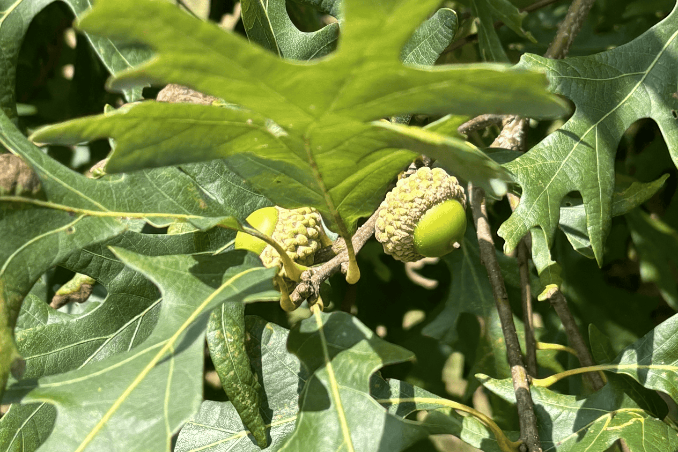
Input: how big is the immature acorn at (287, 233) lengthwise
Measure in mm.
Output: 19 mm
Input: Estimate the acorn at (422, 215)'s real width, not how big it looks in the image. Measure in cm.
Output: 1.8 cm
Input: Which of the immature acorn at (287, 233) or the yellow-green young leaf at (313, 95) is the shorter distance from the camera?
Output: The yellow-green young leaf
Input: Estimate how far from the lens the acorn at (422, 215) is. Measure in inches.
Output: 11.8 in
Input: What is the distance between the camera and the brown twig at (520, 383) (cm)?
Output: 30.3 cm
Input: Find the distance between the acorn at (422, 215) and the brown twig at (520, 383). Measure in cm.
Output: 4.2 cm
